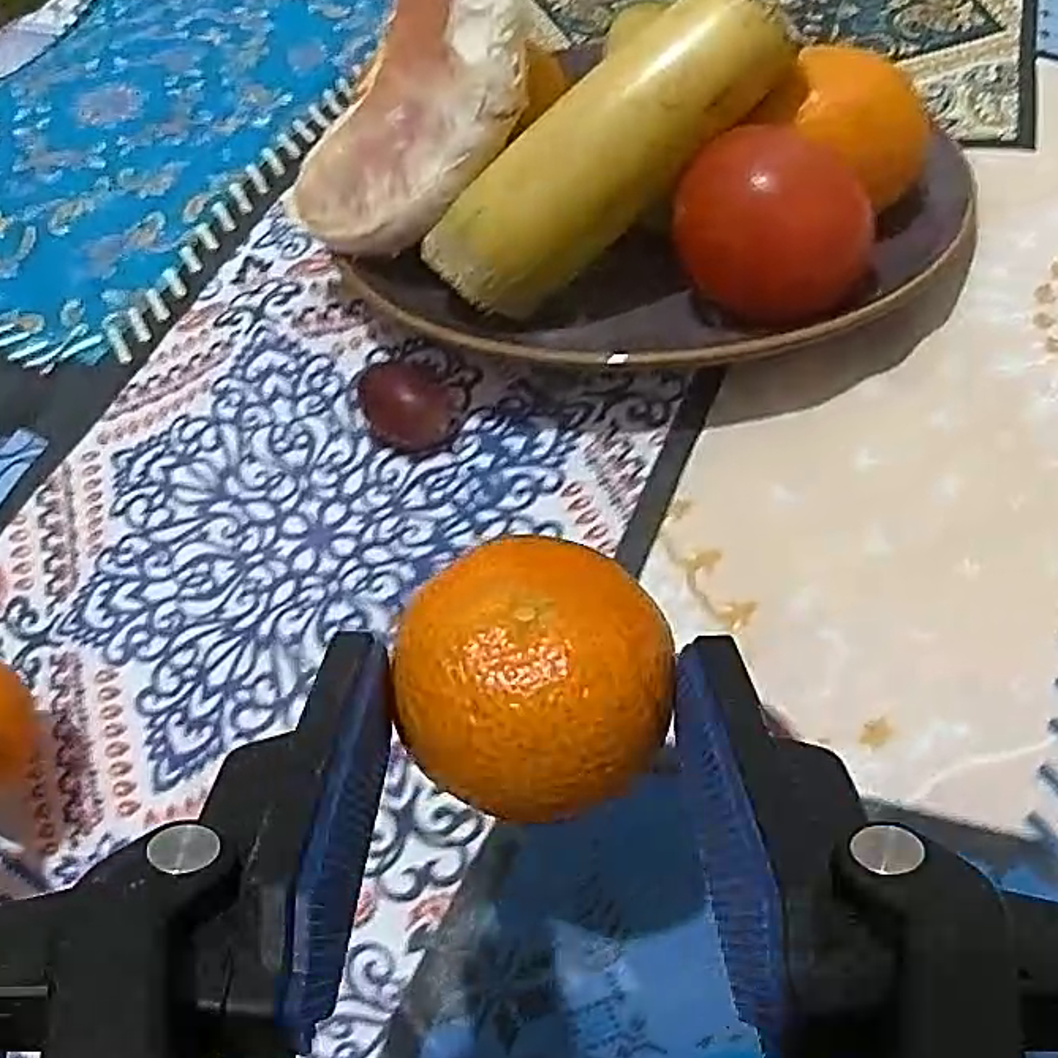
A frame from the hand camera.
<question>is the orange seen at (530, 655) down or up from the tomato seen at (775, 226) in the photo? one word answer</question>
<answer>Down.</answer>
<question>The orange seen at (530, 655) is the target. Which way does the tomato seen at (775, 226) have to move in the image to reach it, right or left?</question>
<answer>Left.</answer>
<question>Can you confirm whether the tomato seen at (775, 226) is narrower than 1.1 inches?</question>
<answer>No.</answer>
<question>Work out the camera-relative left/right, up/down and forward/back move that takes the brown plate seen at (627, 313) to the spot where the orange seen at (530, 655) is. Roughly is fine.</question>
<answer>Left: 1 inch / down: 2 inches / back: 6 inches.</answer>
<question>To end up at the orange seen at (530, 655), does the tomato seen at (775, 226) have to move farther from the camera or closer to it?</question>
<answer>Closer.</answer>
